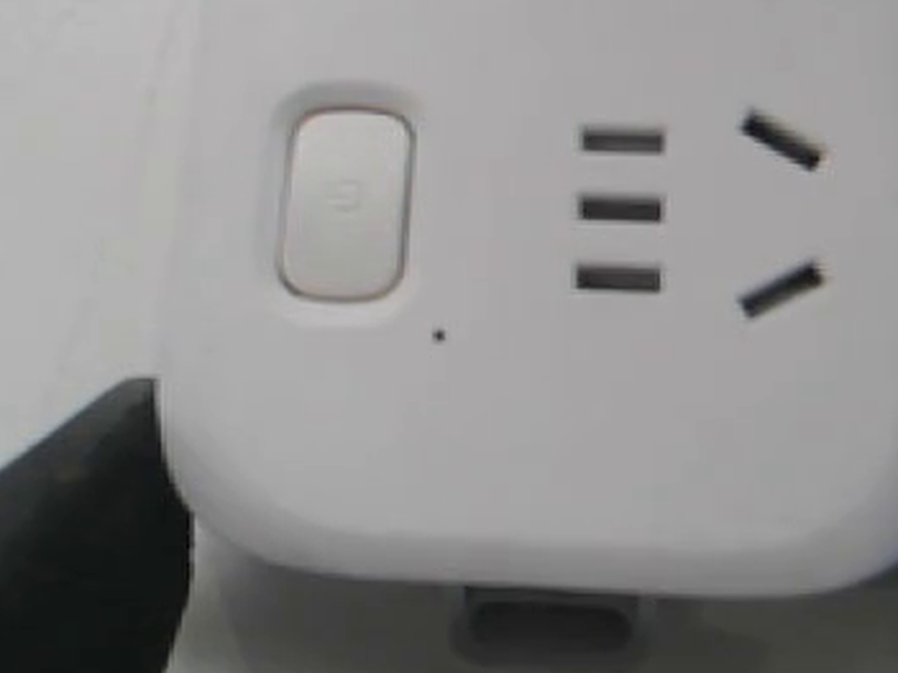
The horizontal and vertical correction to target the strip located at <551, 395> is 0.1 cm to the left and 2.4 cm up.
The camera sees the strip located at <551, 395> at a depth of 9.5 cm.
